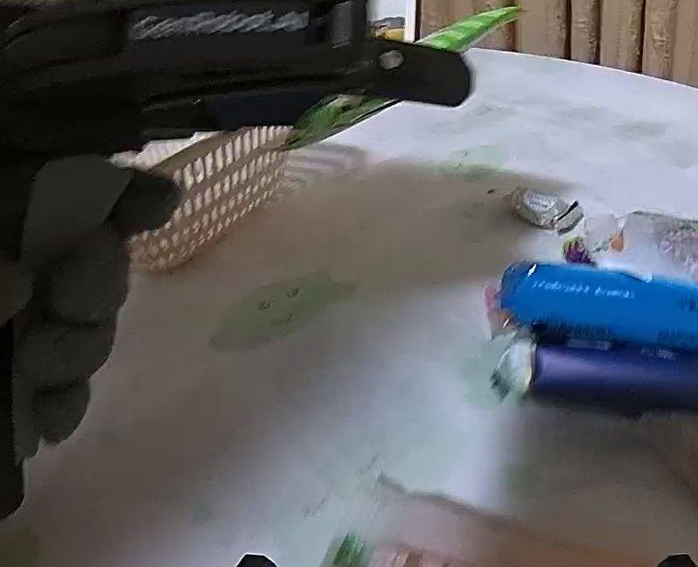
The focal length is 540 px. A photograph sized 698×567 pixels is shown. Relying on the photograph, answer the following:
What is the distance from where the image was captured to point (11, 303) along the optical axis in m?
0.115

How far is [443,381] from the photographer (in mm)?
195

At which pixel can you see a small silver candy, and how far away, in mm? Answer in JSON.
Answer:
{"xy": [540, 207], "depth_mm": 293}

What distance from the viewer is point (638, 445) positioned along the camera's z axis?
0.152 meters

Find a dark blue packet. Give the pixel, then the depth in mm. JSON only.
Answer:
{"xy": [627, 382], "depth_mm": 149}

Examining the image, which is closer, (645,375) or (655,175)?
(645,375)

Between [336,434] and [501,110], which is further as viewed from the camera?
[501,110]

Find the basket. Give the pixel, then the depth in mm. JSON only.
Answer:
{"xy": [216, 190], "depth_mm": 301}

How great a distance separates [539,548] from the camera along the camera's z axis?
0.131 meters

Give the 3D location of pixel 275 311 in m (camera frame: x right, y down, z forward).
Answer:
(-0.035, 0.012, 0.256)

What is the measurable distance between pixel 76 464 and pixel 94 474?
0.049ft

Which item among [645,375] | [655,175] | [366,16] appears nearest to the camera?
[366,16]

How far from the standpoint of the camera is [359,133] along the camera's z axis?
47.1 cm

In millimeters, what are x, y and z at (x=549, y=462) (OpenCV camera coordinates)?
(63, 56, 155)

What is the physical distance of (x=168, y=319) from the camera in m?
0.274

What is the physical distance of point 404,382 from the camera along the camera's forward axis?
19.8 centimetres

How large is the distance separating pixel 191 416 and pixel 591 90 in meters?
0.471

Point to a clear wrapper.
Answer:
(688, 242)

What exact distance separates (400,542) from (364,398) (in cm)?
6.2

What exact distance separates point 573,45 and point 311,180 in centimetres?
80.3

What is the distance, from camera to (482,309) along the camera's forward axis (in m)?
0.228
